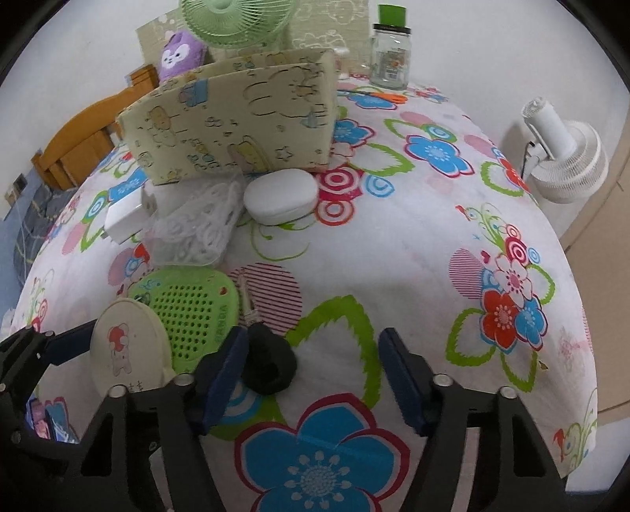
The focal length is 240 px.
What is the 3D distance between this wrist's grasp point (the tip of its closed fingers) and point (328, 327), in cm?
0.9

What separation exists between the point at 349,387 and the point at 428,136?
291 millimetres

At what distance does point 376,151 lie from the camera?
0.727ft

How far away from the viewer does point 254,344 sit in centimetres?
12.2

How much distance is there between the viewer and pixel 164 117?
0.475 feet

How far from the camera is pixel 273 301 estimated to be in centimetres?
14.2

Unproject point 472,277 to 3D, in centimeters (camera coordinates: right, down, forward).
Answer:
(10.9, 0.5, 14.0)

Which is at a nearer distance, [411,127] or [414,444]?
[414,444]

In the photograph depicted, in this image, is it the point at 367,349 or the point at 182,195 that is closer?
the point at 367,349

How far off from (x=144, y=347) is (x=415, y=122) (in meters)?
0.38

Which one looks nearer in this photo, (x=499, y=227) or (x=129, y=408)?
(x=129, y=408)

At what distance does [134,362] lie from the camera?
0.10 m

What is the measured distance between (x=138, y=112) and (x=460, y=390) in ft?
0.92

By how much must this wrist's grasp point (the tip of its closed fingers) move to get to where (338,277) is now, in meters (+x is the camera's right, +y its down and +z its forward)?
(0.014, -0.031, 0.018)

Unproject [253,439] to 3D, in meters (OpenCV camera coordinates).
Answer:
(-0.030, 0.087, 0.099)

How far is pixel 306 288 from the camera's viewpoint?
145 millimetres

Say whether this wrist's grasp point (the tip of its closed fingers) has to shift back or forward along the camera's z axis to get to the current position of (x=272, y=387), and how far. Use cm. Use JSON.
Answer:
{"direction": "back", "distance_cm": 1.9}

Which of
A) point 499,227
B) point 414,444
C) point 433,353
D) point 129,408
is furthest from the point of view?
point 499,227

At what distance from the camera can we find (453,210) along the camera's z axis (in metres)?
0.17

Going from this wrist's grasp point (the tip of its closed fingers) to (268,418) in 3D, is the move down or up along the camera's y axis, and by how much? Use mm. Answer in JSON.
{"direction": "down", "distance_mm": 39}

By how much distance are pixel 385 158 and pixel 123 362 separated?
27.0 centimetres

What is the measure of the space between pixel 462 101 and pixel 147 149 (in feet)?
2.35

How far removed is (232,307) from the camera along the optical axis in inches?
5.23

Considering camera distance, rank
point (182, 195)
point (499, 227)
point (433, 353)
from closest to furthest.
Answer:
point (433, 353)
point (499, 227)
point (182, 195)

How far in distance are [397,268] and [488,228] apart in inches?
3.89

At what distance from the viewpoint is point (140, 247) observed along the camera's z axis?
174mm

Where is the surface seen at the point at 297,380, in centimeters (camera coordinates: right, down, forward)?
(-0.8, 5.7, 11.6)
